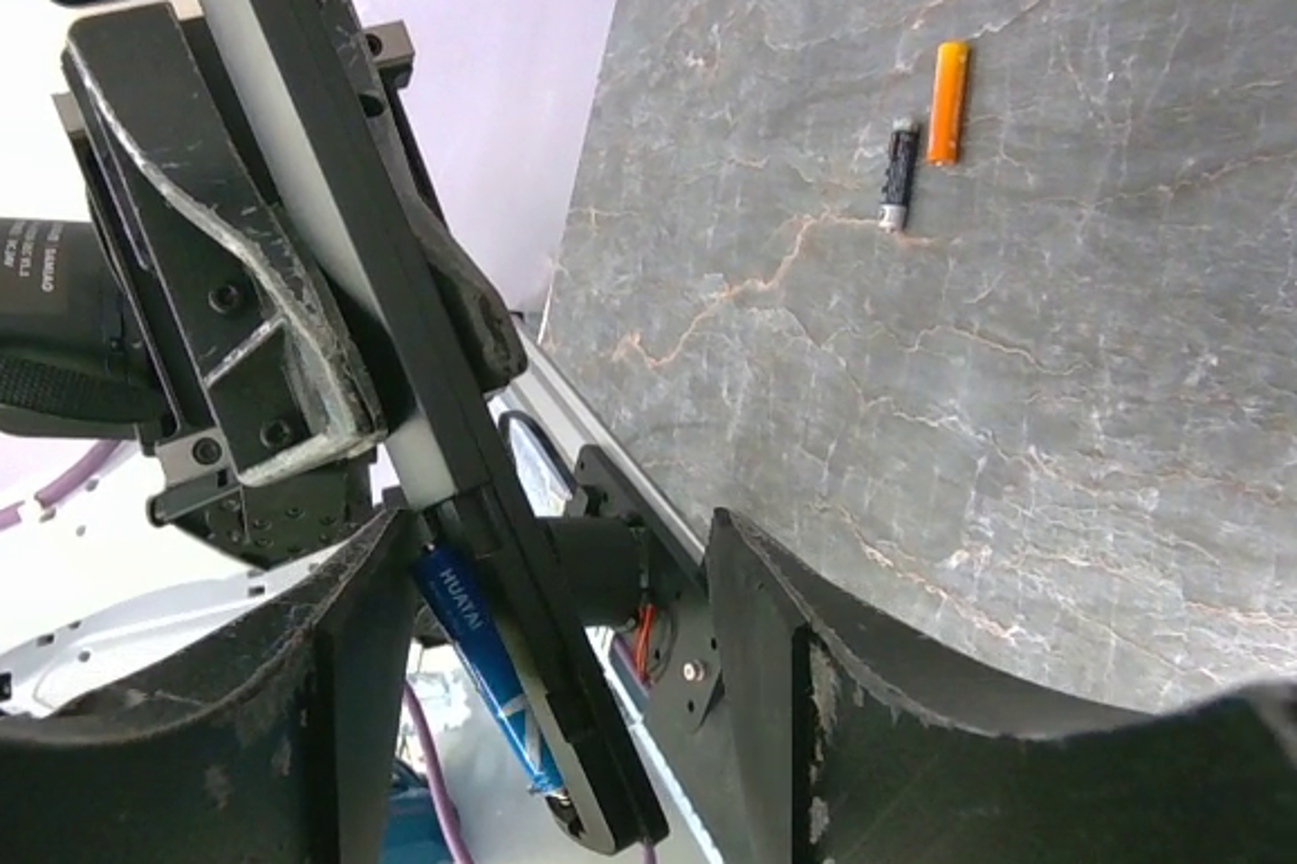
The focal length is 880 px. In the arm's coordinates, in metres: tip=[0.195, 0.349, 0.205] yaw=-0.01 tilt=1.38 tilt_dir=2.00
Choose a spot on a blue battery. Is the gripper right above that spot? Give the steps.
Blue battery: at (447, 577)
Spot straight below the gripper: (1234, 549)
Gap right in the image: about 0.005 m (measured in the arm's xy plane; from this camera angle, the point appears left of the landing spot)
Gap up in the image: about -0.008 m
Image right, in the arm's axes = (cos(yaw), sin(yaw)) = (cos(-0.01), sin(-0.01)) = (1.000, -0.010)
Image up, in the arm's axes = (-sin(yaw), cos(yaw)) = (0.010, 1.000)
Move = gap right * image right + gap up * image up = 0.005 * (1.000, -0.010) + (-0.008) * (0.010, 1.000) = (0.005, -0.008) m
Goal = tip + move = (0.195, 0.349) + (0.005, -0.008) = (0.200, 0.341) m
Length of the move = sqrt(0.005^2 + (-0.008)^2) = 0.009 m
Lined up (within 0.02 m)? 0.009 < 0.02, so yes
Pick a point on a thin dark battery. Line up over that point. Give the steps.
Thin dark battery: at (905, 129)
Spot straight below the gripper: (1234, 549)
Gap right in the image: about -0.087 m
Gap up in the image: about 0.169 m
Image right, in the arm's axes = (cos(yaw), sin(yaw)) = (cos(-0.01), sin(-0.01)) = (1.000, -0.010)
Image up, in the arm's axes = (-sin(yaw), cos(yaw)) = (0.010, 1.000)
Move = gap right * image right + gap up * image up = -0.087 * (1.000, -0.010) + 0.169 * (0.010, 1.000) = (-0.085, 0.170) m
Goal = tip + move = (0.195, 0.349) + (-0.085, 0.170) = (0.110, 0.519) m
Length of the move = sqrt((-0.085)^2 + 0.170^2) = 0.190 m
Lined up before the move (within 0.02 m)? 0.190 >= 0.02, so no
